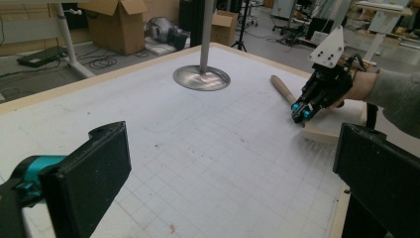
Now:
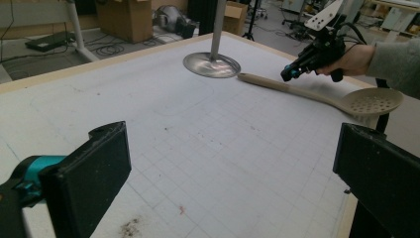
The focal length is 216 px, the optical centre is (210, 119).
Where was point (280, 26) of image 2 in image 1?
[271, 32]
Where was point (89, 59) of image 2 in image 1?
[82, 74]
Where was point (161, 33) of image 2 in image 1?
[154, 44]
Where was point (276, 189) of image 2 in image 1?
[266, 202]
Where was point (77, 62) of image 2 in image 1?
[70, 77]
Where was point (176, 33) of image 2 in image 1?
[169, 43]
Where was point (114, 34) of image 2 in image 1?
[106, 47]
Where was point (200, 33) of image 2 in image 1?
[191, 43]
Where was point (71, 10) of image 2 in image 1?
[63, 25]
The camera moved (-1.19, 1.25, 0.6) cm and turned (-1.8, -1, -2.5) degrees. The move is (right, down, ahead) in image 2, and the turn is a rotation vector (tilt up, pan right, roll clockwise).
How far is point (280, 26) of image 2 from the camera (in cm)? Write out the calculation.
Same point in image 1: (271, 32)
Lens distortion: small
Corrected for the turn = (271, 32) rotated by (1.8, 1, 2.5) degrees = (280, 26)
Disparity in x = 280 − 280 = 0 px, too small to triangulate
Estimated depth ≈ 350.9 cm
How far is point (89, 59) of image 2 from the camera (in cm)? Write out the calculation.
Same point in image 1: (82, 74)
Lens distortion: small
Corrected for the turn = (82, 74) rotated by (1.8, 1, 2.5) degrees = (88, 62)
Disparity in y = 62 − 59 = 3 px, too small to triangulate
Estimated depth ≈ 170.7 cm
